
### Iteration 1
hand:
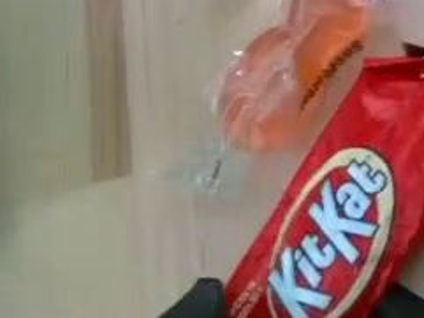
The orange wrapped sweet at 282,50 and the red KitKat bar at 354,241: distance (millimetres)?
46 mm

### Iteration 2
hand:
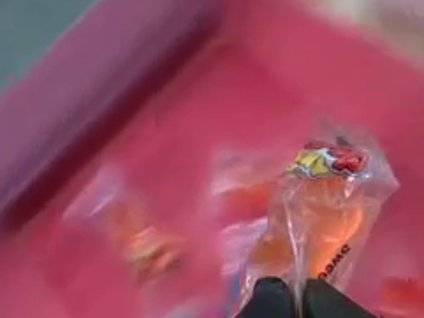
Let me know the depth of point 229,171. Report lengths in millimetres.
269 mm
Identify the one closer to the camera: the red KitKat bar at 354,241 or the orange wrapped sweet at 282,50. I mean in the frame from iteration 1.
the red KitKat bar
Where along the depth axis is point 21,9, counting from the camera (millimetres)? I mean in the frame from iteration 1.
150 mm
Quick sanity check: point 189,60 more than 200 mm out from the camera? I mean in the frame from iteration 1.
no
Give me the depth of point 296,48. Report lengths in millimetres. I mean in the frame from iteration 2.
260 mm
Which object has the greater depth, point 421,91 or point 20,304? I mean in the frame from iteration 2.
point 20,304
